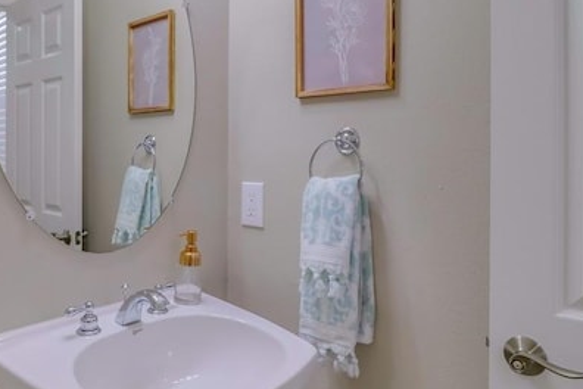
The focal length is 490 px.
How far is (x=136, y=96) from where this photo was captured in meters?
1.29

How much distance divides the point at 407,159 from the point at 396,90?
165 mm

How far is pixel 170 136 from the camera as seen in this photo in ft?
4.44

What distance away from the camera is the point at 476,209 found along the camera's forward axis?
1080mm

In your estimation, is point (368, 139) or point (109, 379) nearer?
point (109, 379)

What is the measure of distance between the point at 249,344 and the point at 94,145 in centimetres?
63

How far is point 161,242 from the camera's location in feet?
4.38

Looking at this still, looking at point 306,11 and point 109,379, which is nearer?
point 109,379

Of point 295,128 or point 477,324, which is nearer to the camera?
point 477,324

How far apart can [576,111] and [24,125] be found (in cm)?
108

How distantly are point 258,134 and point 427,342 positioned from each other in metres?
0.74

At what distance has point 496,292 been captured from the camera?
3.03 feet

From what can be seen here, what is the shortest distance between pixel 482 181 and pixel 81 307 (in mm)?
958

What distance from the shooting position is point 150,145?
130cm

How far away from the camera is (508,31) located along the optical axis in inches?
36.3

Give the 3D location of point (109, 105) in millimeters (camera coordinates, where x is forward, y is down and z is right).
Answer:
(1225, -225, -465)

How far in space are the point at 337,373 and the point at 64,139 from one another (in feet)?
3.01

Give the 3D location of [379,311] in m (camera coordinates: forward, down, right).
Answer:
(1.21, 0.29, 0.22)

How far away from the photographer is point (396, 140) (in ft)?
3.90

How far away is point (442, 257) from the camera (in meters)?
1.12

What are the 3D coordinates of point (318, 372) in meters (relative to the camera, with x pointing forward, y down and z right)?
(1.32, 0.49, 0.07)
